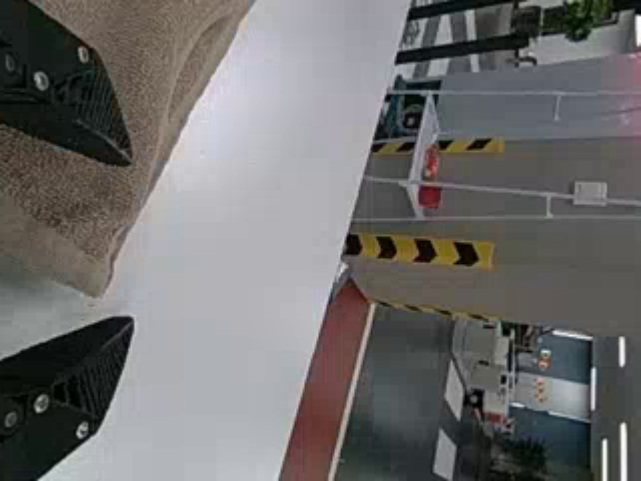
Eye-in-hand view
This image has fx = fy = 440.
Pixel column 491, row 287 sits 224.7 centimeters from the camera.
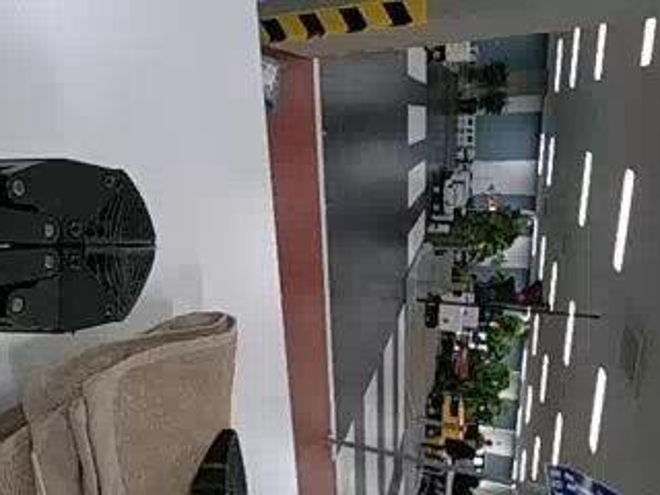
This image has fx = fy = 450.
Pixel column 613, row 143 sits 640.1 centimeters from the camera.
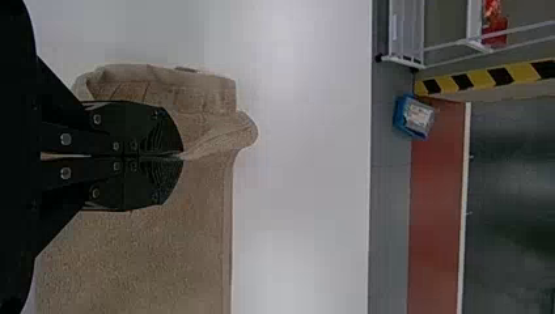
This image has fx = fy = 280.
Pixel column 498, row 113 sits 294.2 centimeters from the camera.
